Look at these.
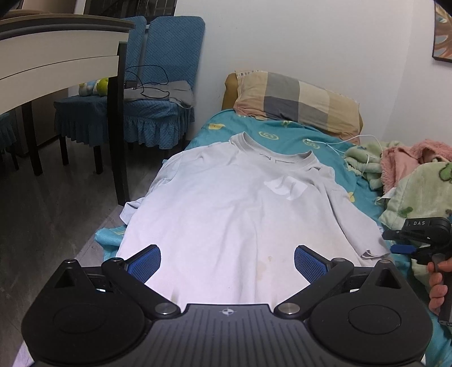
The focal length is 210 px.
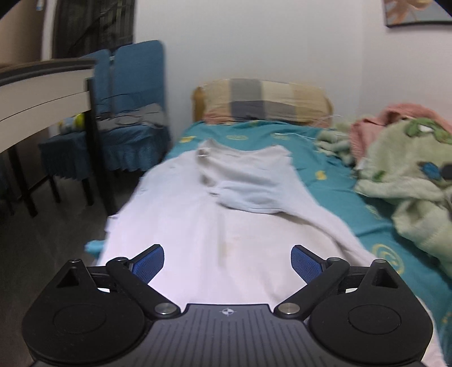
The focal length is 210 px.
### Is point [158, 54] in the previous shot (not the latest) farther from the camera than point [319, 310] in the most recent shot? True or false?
true

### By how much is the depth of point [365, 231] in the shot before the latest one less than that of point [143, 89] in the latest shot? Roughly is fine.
78 cm

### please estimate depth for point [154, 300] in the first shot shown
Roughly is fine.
6 cm

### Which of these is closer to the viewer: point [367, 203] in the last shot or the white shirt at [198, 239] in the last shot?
the white shirt at [198, 239] in the last shot

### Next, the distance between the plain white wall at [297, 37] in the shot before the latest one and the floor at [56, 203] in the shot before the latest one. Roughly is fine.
157 cm

